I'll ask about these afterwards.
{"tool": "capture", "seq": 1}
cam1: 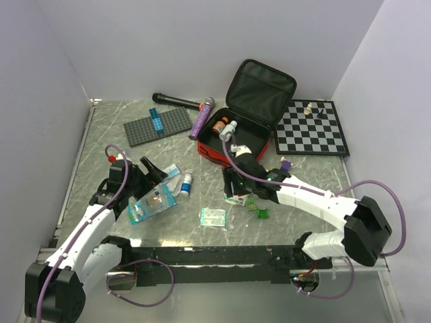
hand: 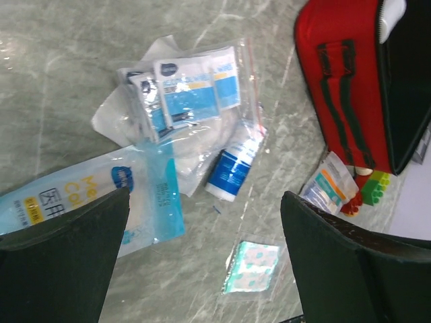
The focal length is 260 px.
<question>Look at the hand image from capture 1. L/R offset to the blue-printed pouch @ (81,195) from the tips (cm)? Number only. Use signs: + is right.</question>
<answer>-8.3</answer>
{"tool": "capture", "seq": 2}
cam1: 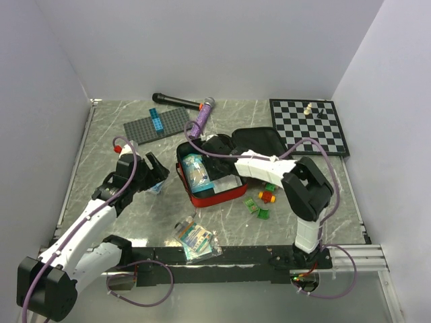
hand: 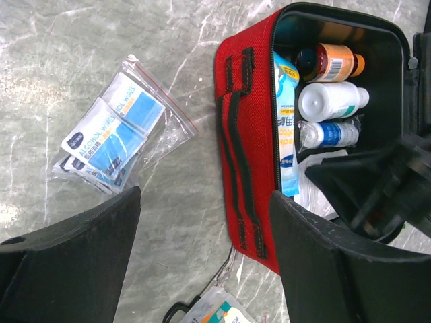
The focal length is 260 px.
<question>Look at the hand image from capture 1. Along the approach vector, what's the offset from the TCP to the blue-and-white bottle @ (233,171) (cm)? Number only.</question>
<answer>7.2</answer>
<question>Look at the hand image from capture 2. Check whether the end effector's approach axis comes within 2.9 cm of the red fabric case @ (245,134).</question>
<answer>no</answer>
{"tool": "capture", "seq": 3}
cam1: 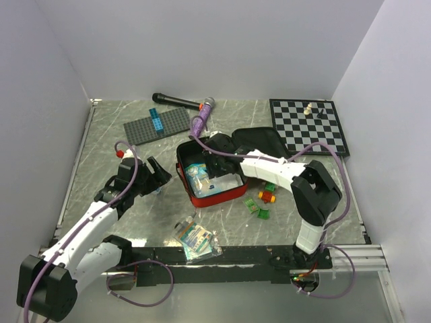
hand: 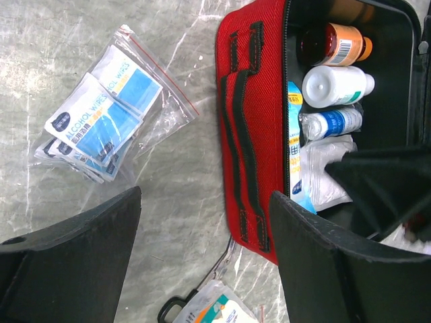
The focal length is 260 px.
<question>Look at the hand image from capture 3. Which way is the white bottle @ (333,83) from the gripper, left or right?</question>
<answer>right</answer>
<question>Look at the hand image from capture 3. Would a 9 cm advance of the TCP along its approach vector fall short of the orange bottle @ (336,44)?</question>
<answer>yes</answer>
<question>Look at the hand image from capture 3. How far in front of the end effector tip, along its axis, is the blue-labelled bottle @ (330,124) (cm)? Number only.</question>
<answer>14.5</answer>
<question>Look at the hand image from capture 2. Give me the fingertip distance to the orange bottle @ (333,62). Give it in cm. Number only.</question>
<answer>23.9</answer>
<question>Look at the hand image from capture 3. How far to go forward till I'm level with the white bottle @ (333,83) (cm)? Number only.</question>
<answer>16.4</answer>
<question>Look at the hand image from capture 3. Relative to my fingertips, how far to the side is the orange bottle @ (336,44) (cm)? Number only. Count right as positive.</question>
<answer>13.0</answer>
